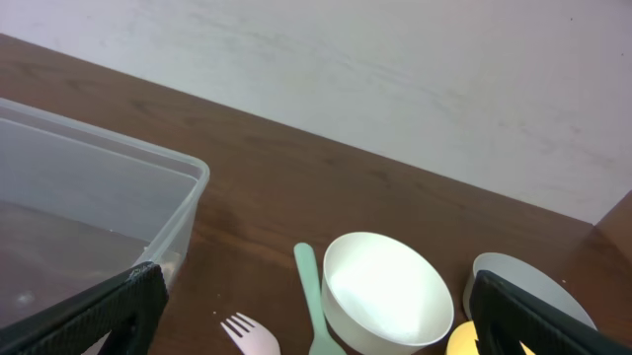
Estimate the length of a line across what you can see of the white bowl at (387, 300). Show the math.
Real size ≈ 11.6 cm
Edge pixels: (322, 293), (448, 293)
Size in the image = 448 - 322 = 126 px
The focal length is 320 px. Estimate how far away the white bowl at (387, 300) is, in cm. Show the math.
Distance from the camera = focal length * real size / size in the image = 320 * 11.6 / 126 = 29.5 cm
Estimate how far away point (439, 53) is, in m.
0.509
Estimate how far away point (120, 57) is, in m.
0.580
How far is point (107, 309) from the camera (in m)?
0.071
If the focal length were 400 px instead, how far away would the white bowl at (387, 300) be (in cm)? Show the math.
Distance from the camera = focal length * real size / size in the image = 400 * 11.6 / 126 = 36.8 cm
